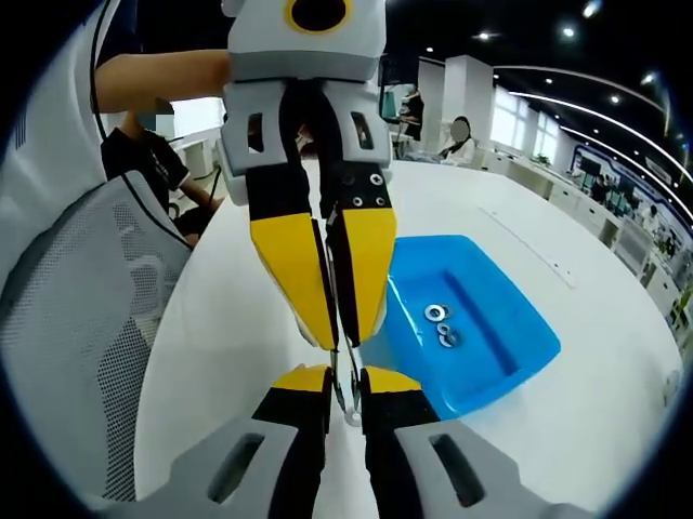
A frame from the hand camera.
- How far away does pixel (249,276) sit from the point where this was shot?
- That's 0.245 m.
- Estimate the true distance between the blue container near (509,357) and pixel (196,130).
- They're about 5.220 m apart.
- I'm trying to figure out how much farther back pixel (204,170) is than the blue container near (509,357). Any idea?
- By about 3.027 m.
